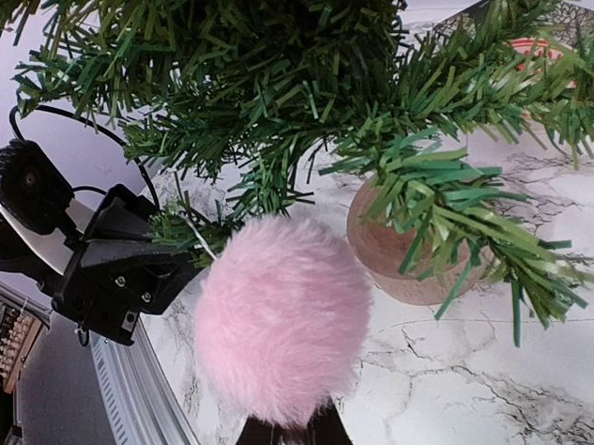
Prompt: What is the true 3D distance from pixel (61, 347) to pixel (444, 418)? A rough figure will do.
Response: Roughly 68 centimeters

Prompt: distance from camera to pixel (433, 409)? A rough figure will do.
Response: Roughly 18 centimeters

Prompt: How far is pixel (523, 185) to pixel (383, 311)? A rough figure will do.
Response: Roughly 16 centimeters

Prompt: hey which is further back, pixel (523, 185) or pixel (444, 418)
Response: Pixel (523, 185)

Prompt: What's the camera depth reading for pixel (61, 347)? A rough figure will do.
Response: Roughly 50 centimeters

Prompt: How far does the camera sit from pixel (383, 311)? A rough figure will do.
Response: Roughly 24 centimeters

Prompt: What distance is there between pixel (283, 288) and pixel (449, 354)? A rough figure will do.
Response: Roughly 18 centimeters

